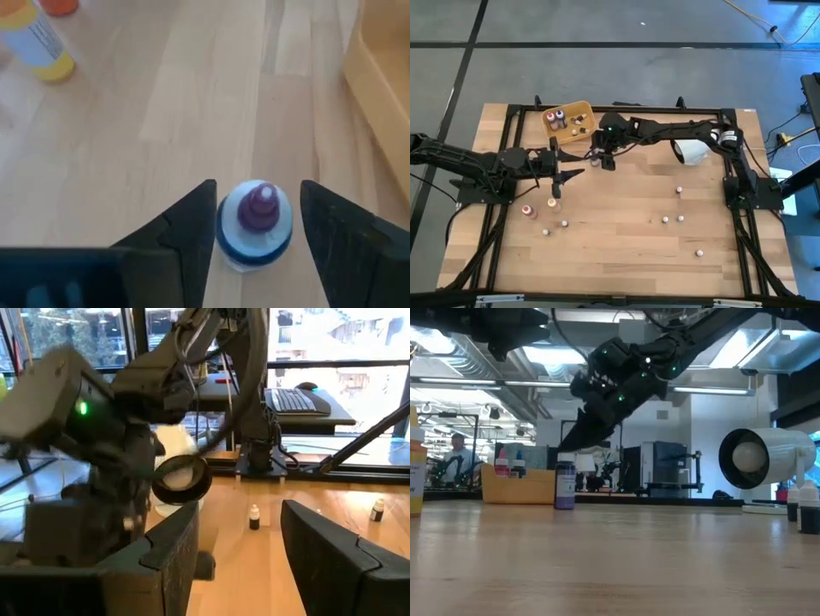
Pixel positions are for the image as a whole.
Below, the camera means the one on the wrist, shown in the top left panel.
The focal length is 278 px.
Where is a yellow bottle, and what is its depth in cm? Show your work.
Pixel: (32, 38)
Opposite edges: (10, 49), (45, 17)
Apparent span = √((45 - 10)² + (49 - 17)²) = 47 px
Real span ≈ 3.5 cm
Depth = focal length × real span / apparent span = 278 × 3.5 / 47 = 20.7 cm
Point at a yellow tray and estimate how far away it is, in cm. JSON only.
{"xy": [385, 94], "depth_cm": 18.0}
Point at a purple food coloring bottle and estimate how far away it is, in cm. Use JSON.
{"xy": [253, 224], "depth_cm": 11.2}
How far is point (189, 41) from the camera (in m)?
0.258
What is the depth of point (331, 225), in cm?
8.1
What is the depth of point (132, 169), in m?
0.203
